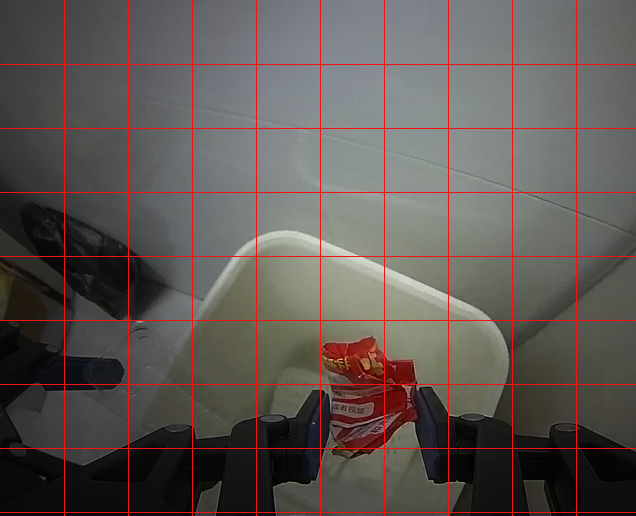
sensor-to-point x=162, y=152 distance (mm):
285
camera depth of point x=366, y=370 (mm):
135
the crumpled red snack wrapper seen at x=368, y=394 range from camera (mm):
133
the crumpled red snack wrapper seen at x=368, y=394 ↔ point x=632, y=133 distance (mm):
141
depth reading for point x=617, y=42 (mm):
106
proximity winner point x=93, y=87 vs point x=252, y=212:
point x=93, y=87
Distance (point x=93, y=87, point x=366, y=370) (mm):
239
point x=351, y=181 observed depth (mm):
242
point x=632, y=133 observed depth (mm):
133
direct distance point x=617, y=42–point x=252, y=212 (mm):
264
